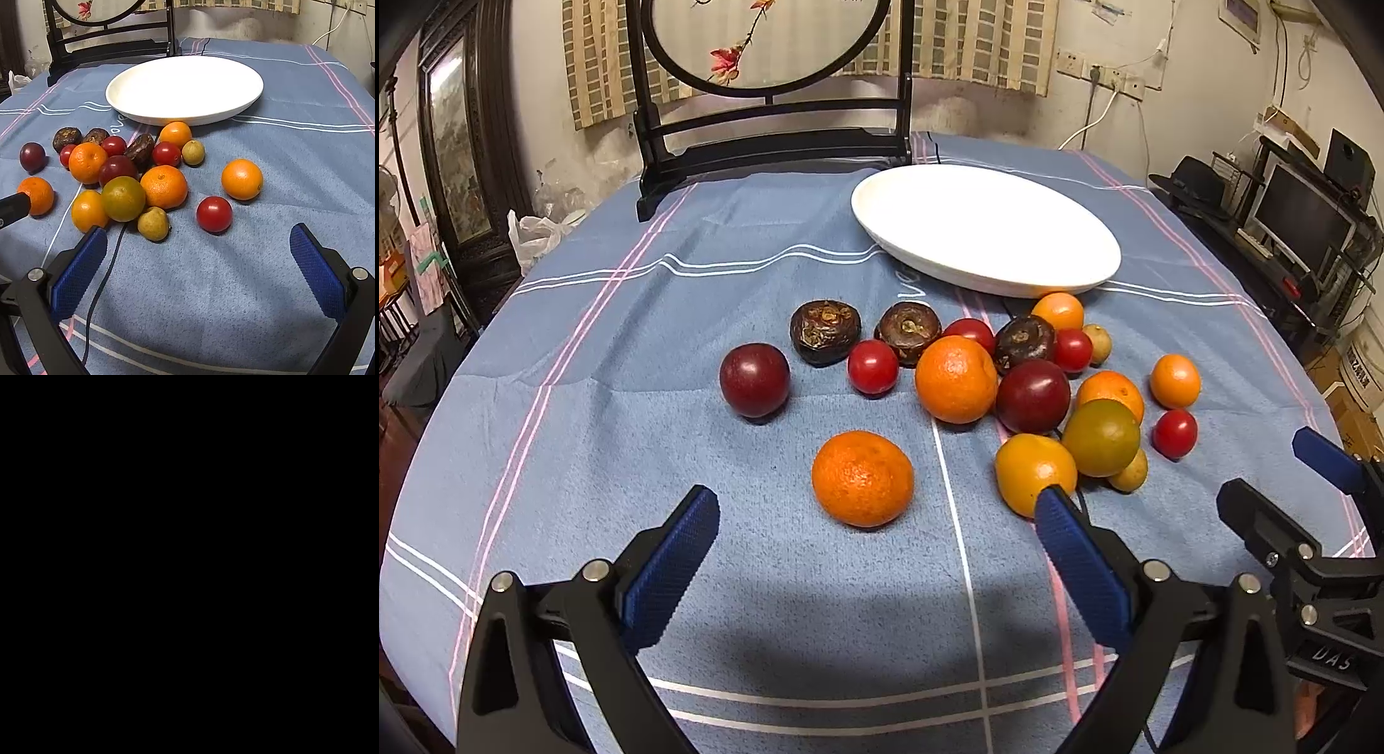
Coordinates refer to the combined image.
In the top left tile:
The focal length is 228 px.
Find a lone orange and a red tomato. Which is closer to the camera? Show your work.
Lone orange: pixel (242, 179), depth: about 19.6 cm
Red tomato: pixel (214, 214), depth: about 17.5 cm
Depths: 17.5 < 19.6
Closer to the camera: red tomato
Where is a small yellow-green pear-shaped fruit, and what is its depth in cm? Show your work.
Location: (153, 223)
Edges: (143, 213), (166, 236)
Apparent size = sqrt((166 - 143)^2 + (236 - 213)^2) = 33 px
Physical size: about 2.7 cm
Distance from the camera = focal length * physical size / apparent size = 228 * 2.7 / 33 = 18.7 cm
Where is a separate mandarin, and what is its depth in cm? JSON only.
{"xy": [38, 195], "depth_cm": 18.7}
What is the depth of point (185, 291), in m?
0.149
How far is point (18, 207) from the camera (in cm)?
11.9
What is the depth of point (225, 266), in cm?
16.3
